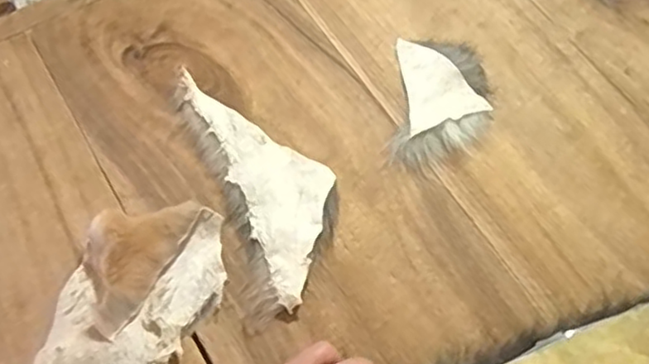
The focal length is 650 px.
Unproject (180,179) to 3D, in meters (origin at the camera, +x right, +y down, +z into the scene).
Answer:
(-0.116, -0.002, 0.521)

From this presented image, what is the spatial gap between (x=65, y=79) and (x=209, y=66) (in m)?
0.124

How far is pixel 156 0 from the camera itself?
2.001 feet

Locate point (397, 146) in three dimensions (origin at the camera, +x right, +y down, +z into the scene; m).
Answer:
(0.060, -0.029, 0.530)

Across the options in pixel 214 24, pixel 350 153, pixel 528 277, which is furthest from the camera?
pixel 214 24

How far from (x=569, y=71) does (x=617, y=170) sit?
0.331 ft

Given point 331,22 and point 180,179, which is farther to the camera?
point 331,22

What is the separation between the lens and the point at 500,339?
45.8 centimetres

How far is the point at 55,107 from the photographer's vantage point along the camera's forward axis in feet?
1.810

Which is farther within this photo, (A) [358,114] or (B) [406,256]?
(A) [358,114]

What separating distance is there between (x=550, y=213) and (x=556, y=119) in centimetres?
8.8

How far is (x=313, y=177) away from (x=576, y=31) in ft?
0.923

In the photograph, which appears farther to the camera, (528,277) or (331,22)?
(331,22)

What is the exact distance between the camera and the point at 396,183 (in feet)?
1.701

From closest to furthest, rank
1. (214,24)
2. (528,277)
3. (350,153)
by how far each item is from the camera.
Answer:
1. (528,277)
2. (350,153)
3. (214,24)

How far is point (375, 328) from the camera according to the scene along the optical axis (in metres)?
0.463

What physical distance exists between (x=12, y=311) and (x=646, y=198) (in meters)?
0.487

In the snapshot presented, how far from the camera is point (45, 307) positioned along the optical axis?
463mm

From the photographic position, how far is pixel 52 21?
596 millimetres

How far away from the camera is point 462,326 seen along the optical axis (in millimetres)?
463

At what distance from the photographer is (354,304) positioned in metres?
0.472

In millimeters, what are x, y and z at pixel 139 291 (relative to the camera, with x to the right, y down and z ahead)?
(-131, 78, 461)

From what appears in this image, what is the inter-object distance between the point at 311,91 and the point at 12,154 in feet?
0.828
